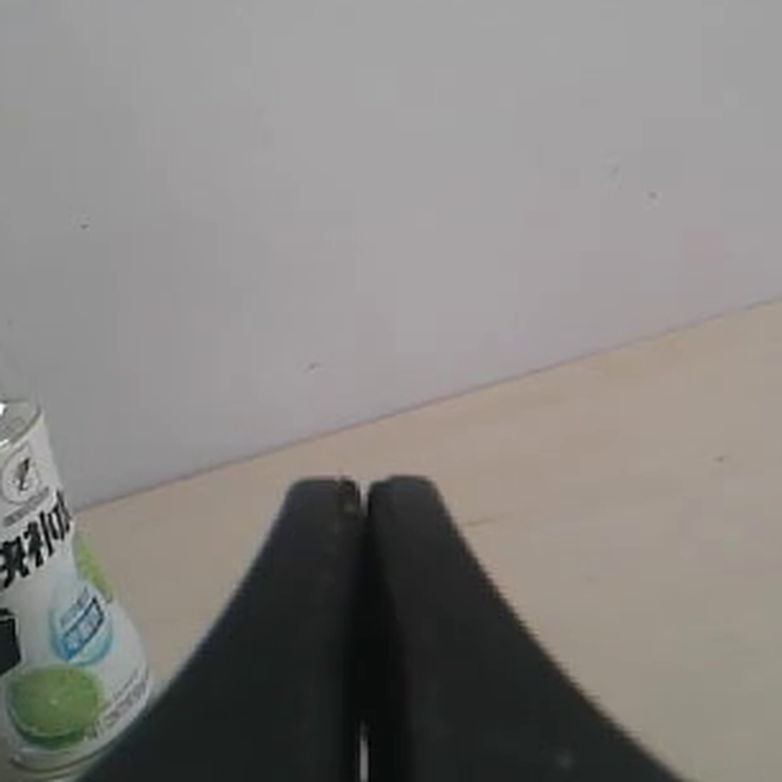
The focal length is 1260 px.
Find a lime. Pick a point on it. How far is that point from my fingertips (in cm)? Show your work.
Where the fingertips would meet: pixel (367, 576), depth ≈ 12.0 cm
Lime: pixel (57, 704), depth ≈ 48.6 cm
Ahead = object depth − fingertip depth = 48.6 − 12.0 = 36.6 cm
Right of the fingertips ≈ -11.4 cm
Down from the fingertips ≈ 15.1 cm
Total distance = √(ahead² + right² + down²) = √(36.6² + (-11.4)² + 15.1²) = 41.2 cm
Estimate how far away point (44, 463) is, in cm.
48.4
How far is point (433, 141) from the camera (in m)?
0.661
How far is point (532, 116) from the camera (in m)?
0.657
